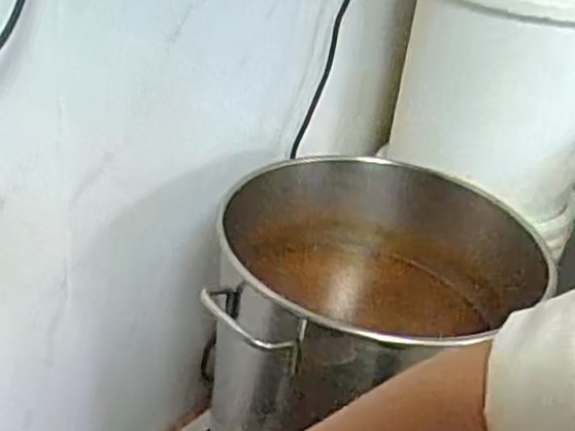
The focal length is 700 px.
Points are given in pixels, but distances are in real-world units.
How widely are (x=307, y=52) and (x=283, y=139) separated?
0.576ft

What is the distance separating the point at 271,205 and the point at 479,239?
0.922ft

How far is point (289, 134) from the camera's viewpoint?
1266mm

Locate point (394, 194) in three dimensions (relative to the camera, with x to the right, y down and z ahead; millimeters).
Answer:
(140, -28, 972)

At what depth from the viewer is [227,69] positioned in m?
1.07

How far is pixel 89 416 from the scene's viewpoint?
0.99 metres

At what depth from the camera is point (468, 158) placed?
3.982ft

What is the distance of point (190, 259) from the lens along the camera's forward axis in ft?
3.56

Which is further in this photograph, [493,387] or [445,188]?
[445,188]

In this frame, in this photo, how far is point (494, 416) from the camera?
1.210 feet

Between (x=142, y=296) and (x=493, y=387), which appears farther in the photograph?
(x=142, y=296)

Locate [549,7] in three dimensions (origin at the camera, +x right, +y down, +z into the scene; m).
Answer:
(0.322, -0.258, 0.926)

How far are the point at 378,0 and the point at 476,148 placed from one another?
29.2 centimetres

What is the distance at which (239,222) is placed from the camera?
94.4 centimetres

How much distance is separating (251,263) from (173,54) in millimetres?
316

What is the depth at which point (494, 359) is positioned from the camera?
37.8 cm

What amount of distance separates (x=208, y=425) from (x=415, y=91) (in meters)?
0.60

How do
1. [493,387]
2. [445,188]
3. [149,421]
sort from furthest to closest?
[149,421] → [445,188] → [493,387]

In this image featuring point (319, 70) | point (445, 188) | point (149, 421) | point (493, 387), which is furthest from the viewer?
point (319, 70)

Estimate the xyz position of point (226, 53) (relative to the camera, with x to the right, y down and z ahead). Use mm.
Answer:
(-93, -240, 1042)

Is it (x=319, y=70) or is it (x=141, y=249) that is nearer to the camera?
(x=141, y=249)

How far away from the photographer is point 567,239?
1.14 m

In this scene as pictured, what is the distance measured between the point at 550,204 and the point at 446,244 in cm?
22.6
